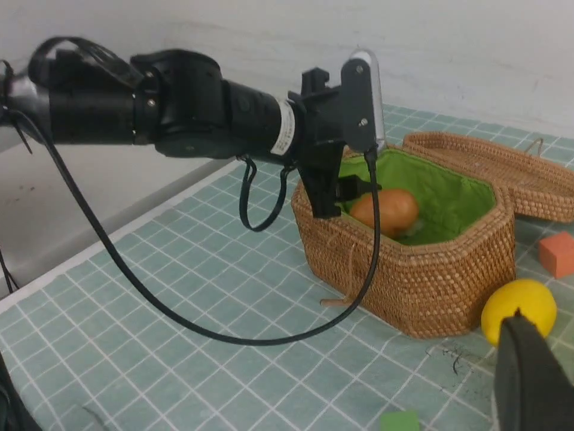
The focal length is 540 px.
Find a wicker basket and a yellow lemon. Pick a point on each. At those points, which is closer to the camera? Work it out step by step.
Wicker basket: at (557, 195), depth ≈ 63.8 cm
Yellow lemon: at (525, 295), depth ≈ 54.7 cm
Comparison: 54.7 < 63.8
Closer to the camera: yellow lemon
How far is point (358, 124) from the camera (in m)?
0.447
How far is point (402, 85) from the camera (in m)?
1.106
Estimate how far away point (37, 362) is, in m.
0.715
